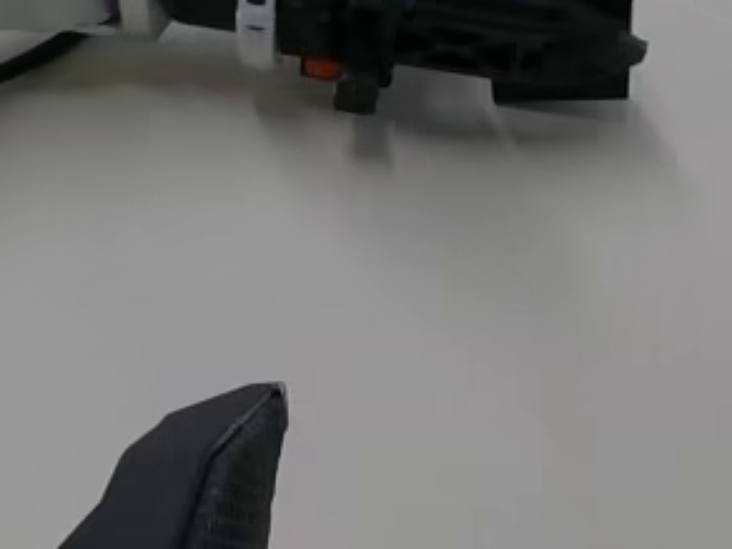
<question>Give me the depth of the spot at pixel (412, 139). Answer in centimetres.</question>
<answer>30.6 centimetres</answer>
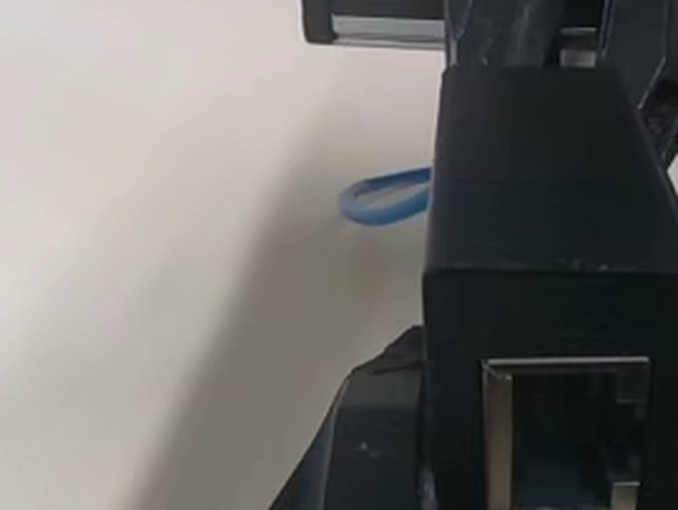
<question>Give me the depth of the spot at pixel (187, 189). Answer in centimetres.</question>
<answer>32.5 centimetres</answer>
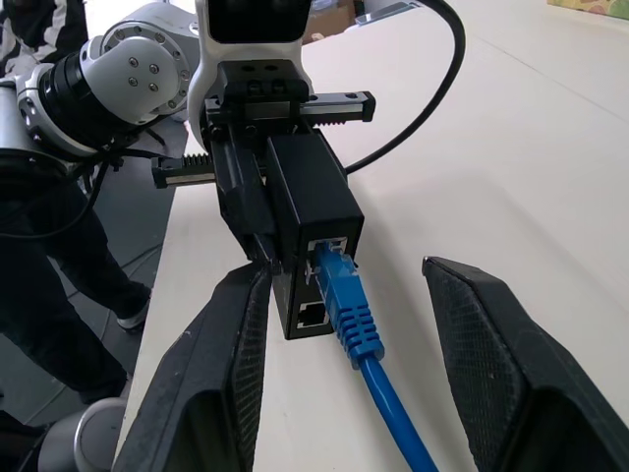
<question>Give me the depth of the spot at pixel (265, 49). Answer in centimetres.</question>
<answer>15.8 centimetres</answer>
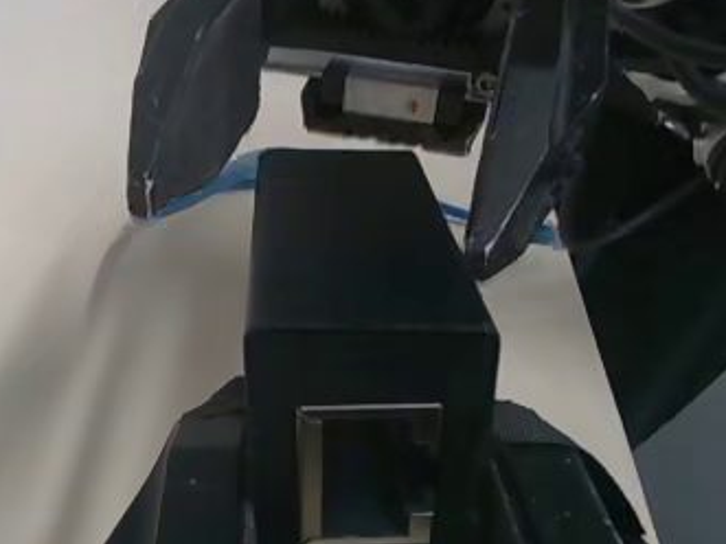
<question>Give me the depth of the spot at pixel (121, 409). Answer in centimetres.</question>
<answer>23.8 centimetres</answer>
